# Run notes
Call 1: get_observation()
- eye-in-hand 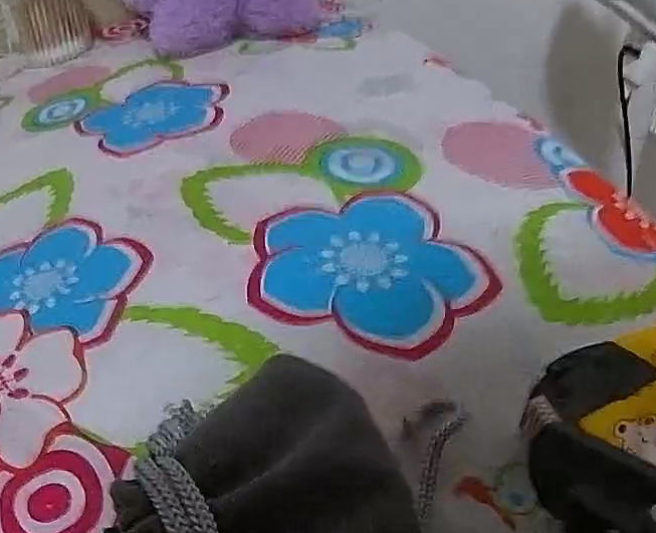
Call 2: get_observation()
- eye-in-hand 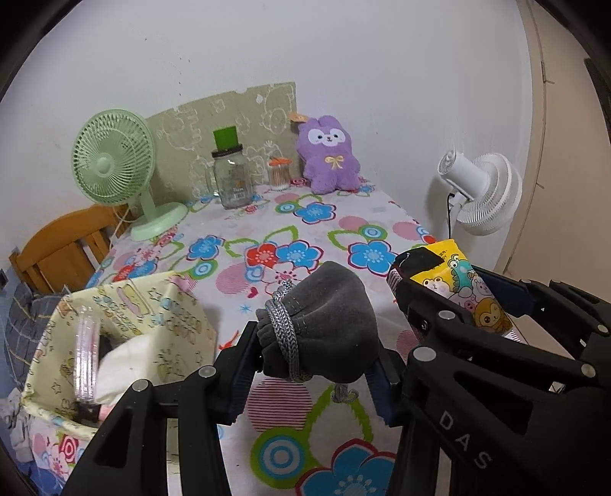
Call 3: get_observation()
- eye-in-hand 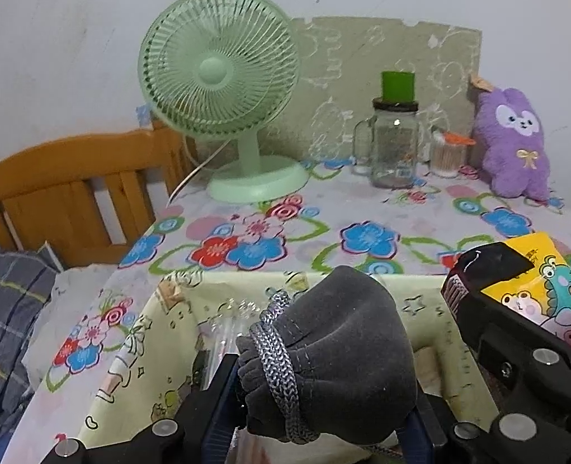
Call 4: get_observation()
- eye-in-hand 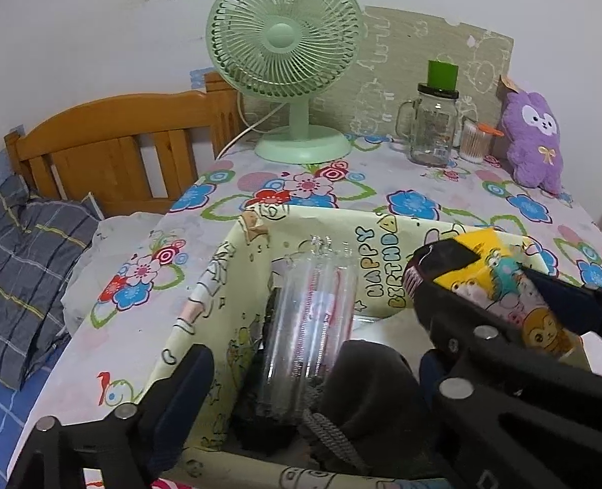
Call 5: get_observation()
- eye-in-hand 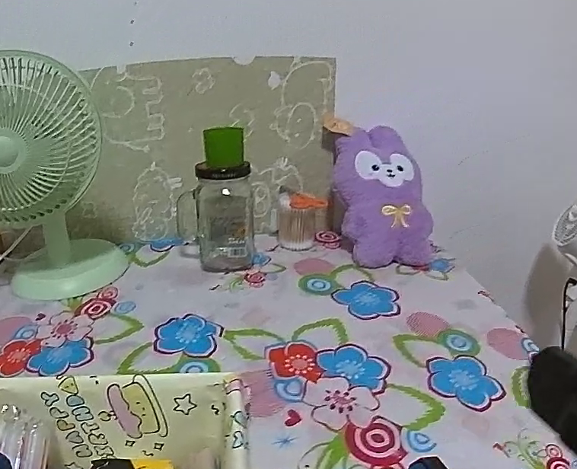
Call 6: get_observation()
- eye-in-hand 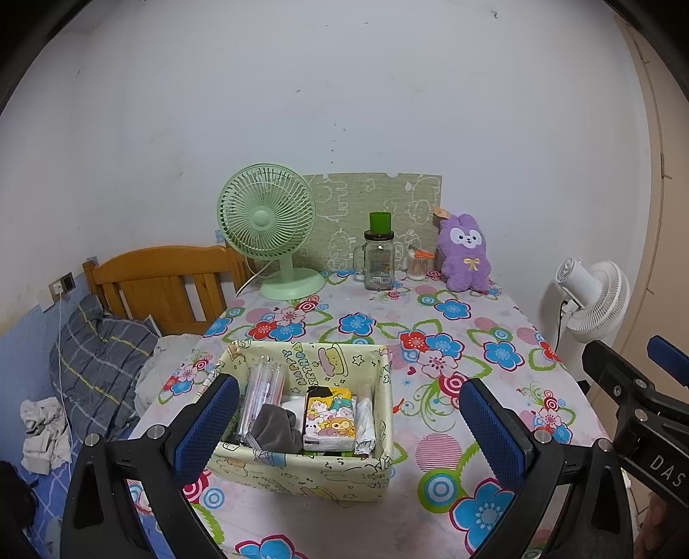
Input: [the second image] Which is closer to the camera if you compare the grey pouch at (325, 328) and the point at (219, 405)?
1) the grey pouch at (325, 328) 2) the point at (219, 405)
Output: 2
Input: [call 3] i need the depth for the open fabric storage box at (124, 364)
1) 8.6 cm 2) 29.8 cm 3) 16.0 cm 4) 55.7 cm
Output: 3
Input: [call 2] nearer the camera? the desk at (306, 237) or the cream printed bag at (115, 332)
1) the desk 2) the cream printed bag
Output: 2
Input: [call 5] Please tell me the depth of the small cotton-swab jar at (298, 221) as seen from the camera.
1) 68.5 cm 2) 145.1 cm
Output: 1
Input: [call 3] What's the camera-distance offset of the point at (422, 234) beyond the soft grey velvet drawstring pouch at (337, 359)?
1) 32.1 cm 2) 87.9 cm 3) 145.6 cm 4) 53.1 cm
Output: 1
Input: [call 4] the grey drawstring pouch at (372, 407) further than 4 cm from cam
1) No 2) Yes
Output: 2
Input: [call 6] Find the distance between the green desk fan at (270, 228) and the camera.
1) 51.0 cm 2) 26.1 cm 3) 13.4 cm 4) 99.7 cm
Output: 1
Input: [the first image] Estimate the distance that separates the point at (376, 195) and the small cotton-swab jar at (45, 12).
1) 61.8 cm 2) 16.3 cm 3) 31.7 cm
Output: 3
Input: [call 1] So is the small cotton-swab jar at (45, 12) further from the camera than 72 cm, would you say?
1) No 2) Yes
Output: 1
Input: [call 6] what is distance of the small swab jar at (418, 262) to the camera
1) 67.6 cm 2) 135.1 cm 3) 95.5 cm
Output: 1
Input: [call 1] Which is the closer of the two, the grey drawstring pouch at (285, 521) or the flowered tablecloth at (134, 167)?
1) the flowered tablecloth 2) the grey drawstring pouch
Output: 2
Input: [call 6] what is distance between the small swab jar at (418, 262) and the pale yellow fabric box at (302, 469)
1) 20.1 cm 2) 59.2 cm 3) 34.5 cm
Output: 2
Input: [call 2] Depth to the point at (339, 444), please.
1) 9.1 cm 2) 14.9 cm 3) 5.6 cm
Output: 2
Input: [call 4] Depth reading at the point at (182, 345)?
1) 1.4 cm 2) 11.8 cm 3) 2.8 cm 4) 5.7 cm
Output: 2
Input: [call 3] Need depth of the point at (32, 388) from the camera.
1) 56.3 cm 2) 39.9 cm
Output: 1
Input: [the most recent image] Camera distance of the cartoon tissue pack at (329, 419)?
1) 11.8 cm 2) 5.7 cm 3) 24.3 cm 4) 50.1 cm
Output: 3
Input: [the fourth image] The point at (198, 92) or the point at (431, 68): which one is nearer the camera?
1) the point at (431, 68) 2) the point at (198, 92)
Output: 1
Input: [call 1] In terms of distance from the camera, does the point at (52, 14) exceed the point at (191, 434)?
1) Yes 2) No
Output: 1
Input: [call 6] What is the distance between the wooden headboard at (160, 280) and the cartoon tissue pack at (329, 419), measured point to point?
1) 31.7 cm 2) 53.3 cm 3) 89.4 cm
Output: 3
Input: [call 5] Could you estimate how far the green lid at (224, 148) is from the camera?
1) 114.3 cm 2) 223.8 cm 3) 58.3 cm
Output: 3
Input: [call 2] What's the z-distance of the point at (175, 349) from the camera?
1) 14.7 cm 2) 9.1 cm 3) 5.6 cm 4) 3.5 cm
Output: 1
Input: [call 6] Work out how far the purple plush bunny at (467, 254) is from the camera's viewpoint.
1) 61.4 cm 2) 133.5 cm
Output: 1
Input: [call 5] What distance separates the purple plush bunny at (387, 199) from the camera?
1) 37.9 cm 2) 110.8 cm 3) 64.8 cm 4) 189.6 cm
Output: 3
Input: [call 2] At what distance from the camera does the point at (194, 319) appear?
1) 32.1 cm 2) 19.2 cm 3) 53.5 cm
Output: 2
